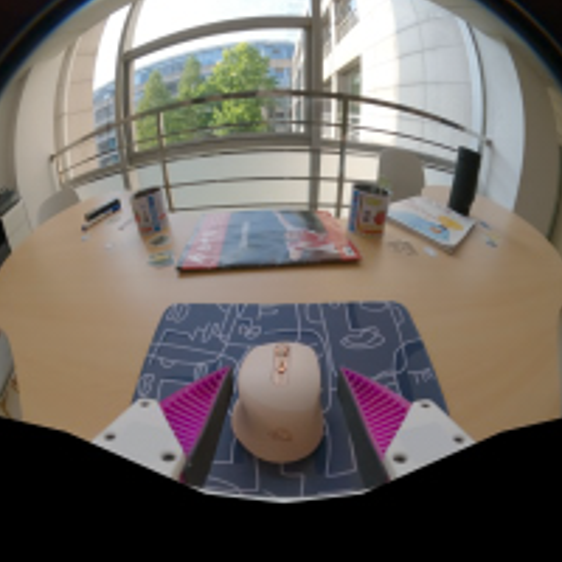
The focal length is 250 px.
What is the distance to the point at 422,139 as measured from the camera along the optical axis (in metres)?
1.427

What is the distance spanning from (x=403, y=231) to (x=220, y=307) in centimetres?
38.6

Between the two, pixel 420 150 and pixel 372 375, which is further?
pixel 420 150

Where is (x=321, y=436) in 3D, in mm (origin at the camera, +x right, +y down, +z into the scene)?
(33, 126, 168)

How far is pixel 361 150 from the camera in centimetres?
154.7

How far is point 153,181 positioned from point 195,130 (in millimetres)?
557

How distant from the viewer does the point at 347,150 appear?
1.547m

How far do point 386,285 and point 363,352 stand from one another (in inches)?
5.00

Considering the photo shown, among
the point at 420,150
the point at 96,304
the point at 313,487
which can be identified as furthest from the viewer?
the point at 420,150

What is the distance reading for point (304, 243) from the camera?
0.398 metres

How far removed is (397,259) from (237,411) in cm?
33.3

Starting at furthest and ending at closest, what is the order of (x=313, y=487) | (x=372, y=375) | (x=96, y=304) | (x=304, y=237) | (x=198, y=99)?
(x=198, y=99), (x=304, y=237), (x=96, y=304), (x=372, y=375), (x=313, y=487)

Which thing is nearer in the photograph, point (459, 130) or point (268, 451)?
point (268, 451)

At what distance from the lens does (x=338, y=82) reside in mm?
1308

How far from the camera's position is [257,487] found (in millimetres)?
133

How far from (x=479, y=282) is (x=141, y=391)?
510mm

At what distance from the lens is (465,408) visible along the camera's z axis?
0.544ft

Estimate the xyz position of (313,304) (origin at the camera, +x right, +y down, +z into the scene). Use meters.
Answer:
(0.038, 0.028, 0.290)

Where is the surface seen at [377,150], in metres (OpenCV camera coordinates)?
(0.722, -0.978, 1.548)

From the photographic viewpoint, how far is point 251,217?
0.482 m

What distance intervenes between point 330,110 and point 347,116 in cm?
12.7

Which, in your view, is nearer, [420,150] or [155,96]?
[155,96]

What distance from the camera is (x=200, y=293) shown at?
0.311 metres
